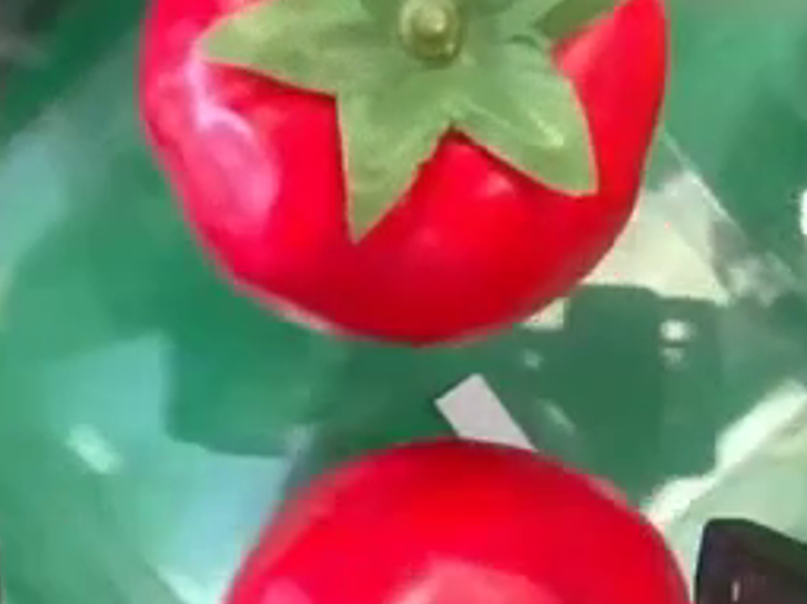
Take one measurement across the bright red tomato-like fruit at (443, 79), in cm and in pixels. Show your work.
True span ≈ 5.9 cm
Edge pixels: (144, 70), (662, 86)
Span in the image = sqrt((662 - 144)^2 + (86 - 70)^2) = 518 px
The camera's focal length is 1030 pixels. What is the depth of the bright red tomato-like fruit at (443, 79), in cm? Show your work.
Depth = focal length * true span / span in the image = 1030 * 5.9 / 518 = 11.7 cm
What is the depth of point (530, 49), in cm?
10.7
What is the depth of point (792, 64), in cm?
16.1
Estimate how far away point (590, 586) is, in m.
0.117
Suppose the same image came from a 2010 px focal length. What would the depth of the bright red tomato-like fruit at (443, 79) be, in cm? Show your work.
Depth = focal length * true span / span in the image = 2010 * 5.9 / 518 = 22.9 cm
